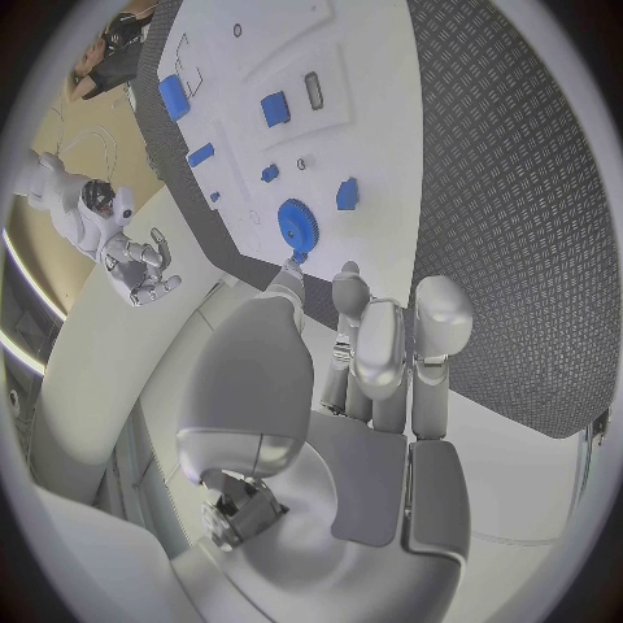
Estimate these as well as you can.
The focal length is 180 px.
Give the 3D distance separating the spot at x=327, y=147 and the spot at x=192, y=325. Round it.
170 centimeters
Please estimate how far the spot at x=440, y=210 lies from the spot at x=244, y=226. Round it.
32 centimeters
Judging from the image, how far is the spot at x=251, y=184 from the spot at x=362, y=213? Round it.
17 centimeters
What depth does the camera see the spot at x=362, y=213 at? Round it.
16 centimeters
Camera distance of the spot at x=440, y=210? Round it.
11 centimeters
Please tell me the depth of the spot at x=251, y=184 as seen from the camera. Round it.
22 centimeters
